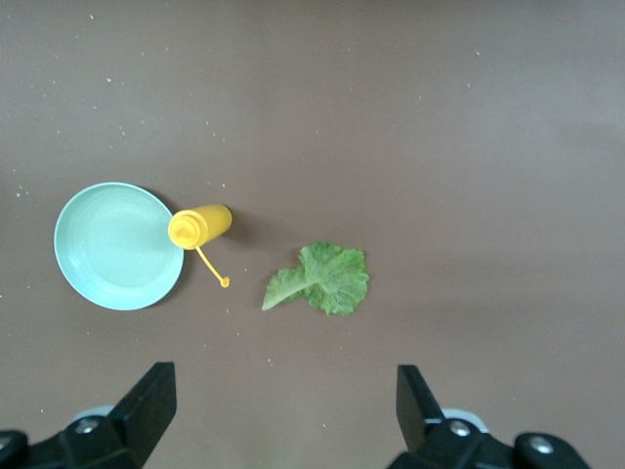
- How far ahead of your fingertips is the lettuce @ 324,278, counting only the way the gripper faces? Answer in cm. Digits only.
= 41.4
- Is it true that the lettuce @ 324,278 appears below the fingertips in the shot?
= no
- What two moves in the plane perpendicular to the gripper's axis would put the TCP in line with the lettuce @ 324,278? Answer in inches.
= right by 1.2 and down by 2.1
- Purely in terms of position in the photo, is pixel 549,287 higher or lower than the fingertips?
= higher
